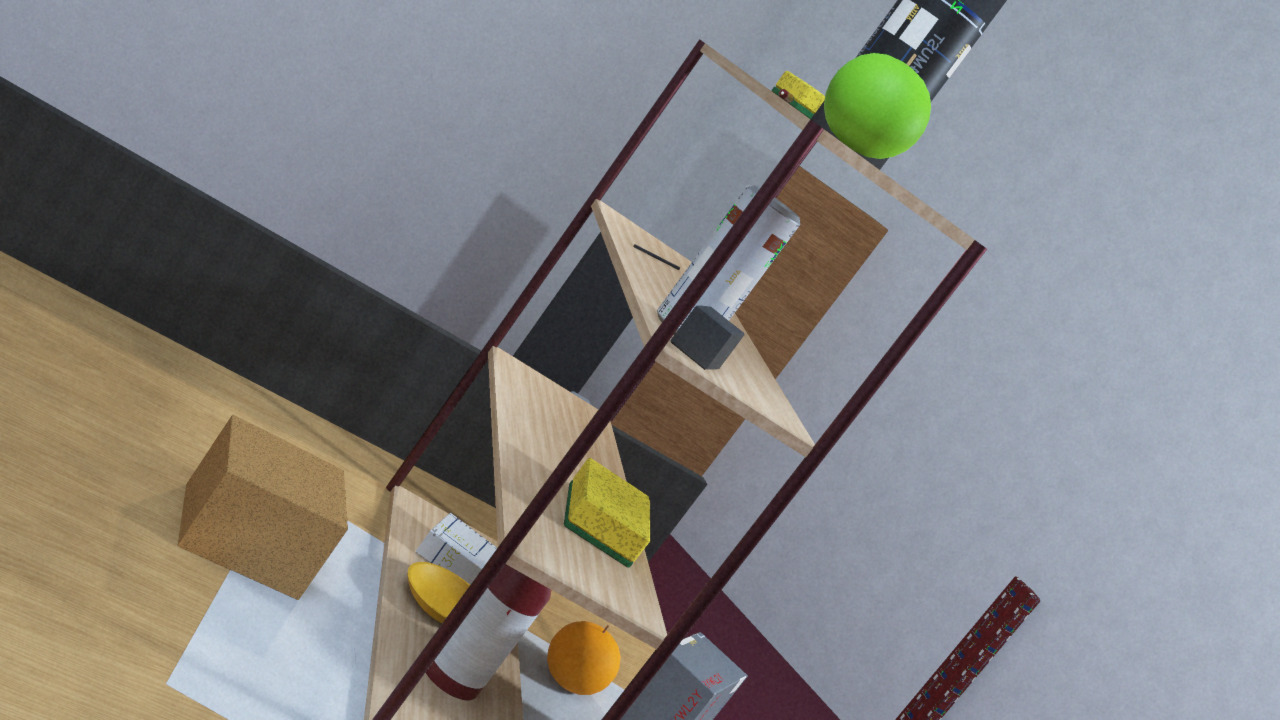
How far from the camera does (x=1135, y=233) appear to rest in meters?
4.026

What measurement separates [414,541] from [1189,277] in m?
3.033

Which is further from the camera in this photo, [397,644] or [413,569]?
[413,569]

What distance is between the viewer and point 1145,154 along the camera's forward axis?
4.060 metres

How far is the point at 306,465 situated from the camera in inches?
51.35

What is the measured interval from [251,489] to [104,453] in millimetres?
167

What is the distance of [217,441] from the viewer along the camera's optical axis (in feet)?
4.248

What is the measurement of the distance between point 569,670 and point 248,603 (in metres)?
0.353

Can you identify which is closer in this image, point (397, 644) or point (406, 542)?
point (397, 644)

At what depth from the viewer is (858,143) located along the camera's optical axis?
1055mm

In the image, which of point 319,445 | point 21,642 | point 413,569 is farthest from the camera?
point 319,445

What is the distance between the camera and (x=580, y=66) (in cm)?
454.7

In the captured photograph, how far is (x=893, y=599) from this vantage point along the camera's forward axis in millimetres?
4216

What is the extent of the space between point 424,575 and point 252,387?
1.142ft

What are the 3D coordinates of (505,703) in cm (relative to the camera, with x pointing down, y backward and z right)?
(32.6, -132.1, -12.8)

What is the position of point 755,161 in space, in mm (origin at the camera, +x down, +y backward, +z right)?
(-695, -4864, 404)

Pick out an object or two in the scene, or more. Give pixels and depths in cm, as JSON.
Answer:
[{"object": "block", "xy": [707, 337], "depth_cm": 108.0}, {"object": "sponge", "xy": [608, 512], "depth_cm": 120.7}]

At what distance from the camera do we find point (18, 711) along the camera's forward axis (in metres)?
0.924
